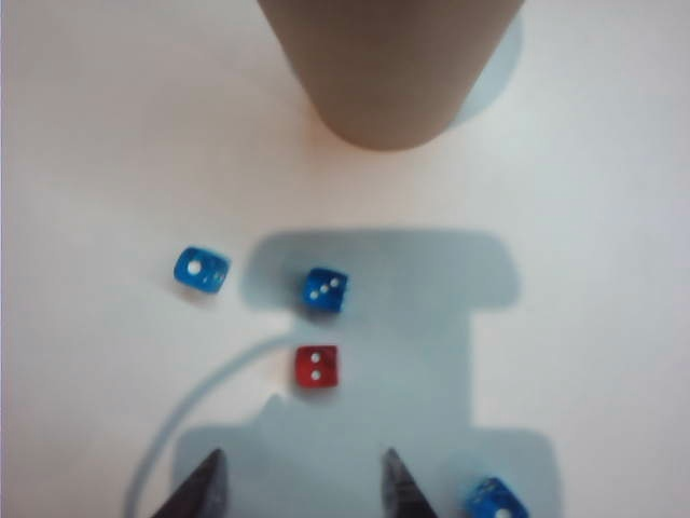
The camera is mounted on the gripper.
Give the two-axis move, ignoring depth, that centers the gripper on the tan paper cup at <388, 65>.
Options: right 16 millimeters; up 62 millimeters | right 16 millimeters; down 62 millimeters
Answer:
right 16 millimeters; up 62 millimeters
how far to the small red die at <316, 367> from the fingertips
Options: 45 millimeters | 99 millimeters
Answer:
45 millimeters
